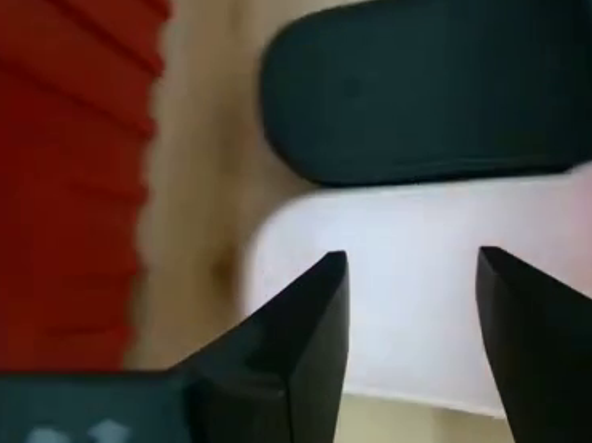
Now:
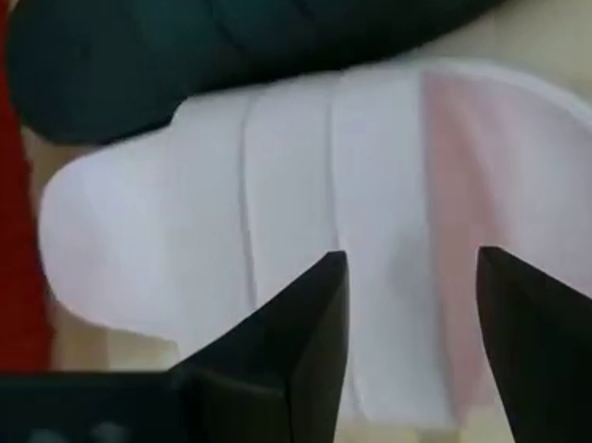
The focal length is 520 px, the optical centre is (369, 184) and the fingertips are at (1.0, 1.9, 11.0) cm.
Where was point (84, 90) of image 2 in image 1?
[344, 125]
